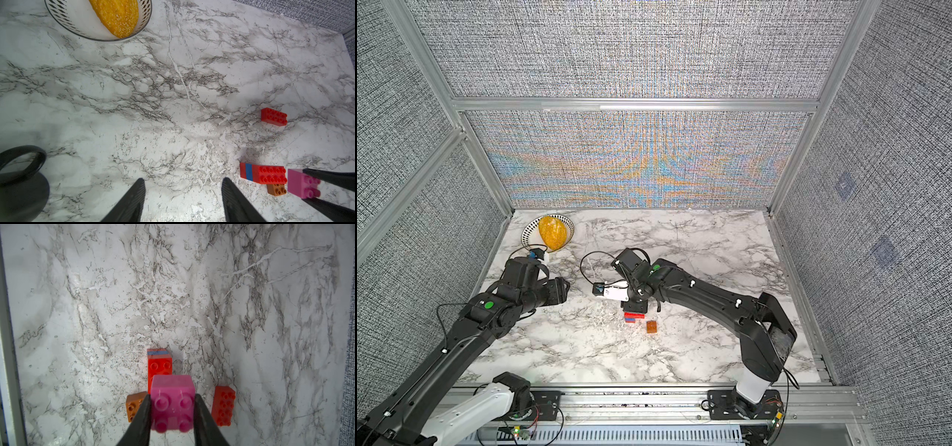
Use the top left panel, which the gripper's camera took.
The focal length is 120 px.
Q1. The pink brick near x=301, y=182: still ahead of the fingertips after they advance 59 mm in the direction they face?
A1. no

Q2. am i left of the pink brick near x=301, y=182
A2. yes

